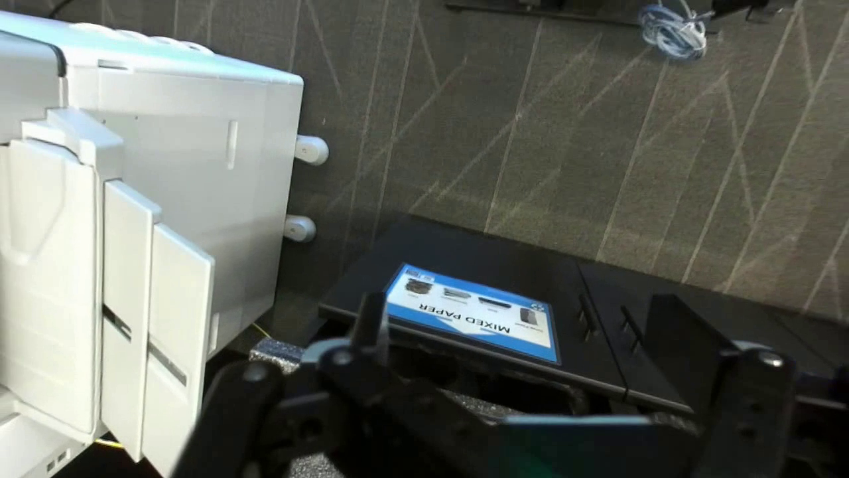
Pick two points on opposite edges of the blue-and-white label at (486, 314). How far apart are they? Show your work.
Physical span ≈ 27.8 cm
Edges: (389, 287), (552, 333)
Apparent span = √((552 − 389)² + (333 − 287)²) = 169 px
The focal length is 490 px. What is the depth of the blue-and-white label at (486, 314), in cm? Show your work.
Distance from the camera = focal length × physical span / apparent span = 490 × 27.8 / 169 = 80.6 cm
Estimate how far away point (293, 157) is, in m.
1.393
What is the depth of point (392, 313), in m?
0.737
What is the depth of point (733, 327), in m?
1.012
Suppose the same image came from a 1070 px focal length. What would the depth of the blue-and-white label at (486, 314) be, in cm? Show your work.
Distance from the camera = focal length × physical span / apparent span = 1070 × 27.8 / 169 = 176.0 cm
